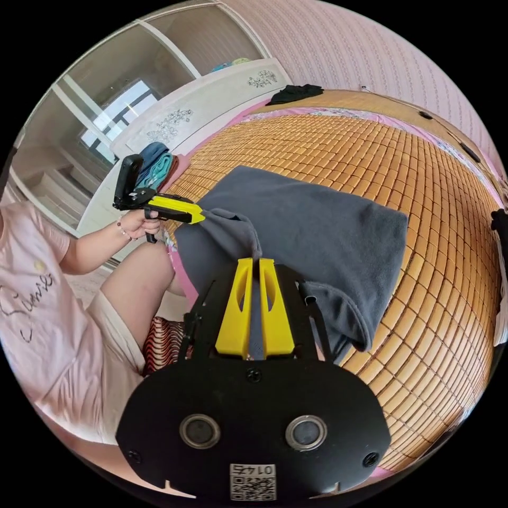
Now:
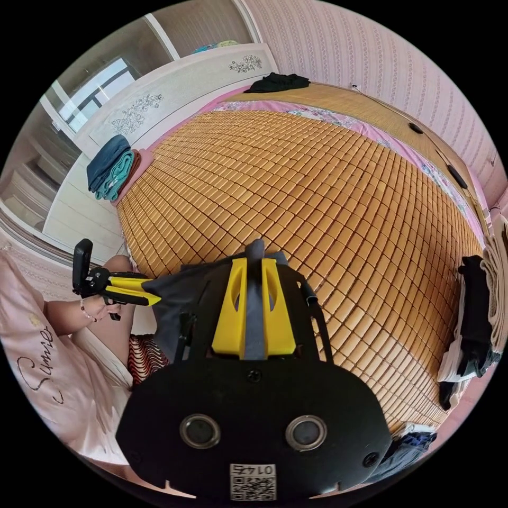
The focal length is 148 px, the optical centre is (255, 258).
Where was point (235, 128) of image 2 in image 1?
[265, 130]
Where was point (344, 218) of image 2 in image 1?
[379, 180]
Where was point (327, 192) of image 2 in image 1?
[359, 162]
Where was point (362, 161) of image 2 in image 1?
[383, 140]
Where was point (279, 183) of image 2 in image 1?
[314, 161]
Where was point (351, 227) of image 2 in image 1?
[388, 186]
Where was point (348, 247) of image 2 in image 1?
[390, 200]
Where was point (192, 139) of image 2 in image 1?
[225, 144]
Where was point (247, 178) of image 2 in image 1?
[283, 161]
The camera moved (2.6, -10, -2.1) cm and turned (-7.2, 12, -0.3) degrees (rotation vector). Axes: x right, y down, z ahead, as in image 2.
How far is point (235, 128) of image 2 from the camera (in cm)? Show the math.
In image 1: (265, 130)
Lens distortion: too large to triangulate
Depth by eye ~ 44.5 cm
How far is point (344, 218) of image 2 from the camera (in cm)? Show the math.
In image 1: (379, 180)
Lens distortion: too large to triangulate
Depth by eye ~ 24.6 cm
